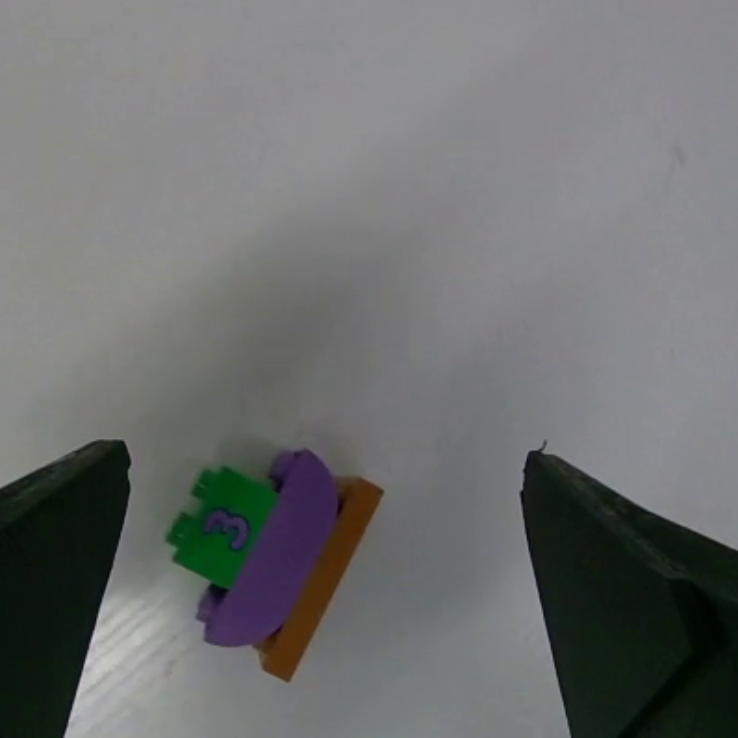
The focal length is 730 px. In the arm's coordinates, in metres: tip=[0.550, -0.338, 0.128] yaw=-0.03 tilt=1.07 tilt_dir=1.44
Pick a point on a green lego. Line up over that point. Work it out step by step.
Green lego: pixel (212, 536)
Going straight down, the gripper lands at: (285, 484)
Gap right in the picture: about -0.022 m
Gap up in the picture: about -0.016 m
Picture right, in the arm's axes = (cos(yaw), sin(yaw)) = (cos(-0.03), sin(-0.03)) = (1.000, -0.030)
Picture up, in the arm's axes = (-sin(yaw), cos(yaw)) = (0.030, 1.000)
Move = gap right * picture right + gap up * picture up = -0.022 * (1.000, -0.030) + (-0.016) * (0.030, 1.000) = (-0.022, -0.015) m
Goal = tip + move = (0.550, -0.338) + (-0.022, -0.015) = (0.528, -0.353) m
Distance to move = sqrt((-0.022)^2 + (-0.015)^2) = 0.027 m
Lined up before moving (within 0.02 m)? 0.027 >= 0.02, so no
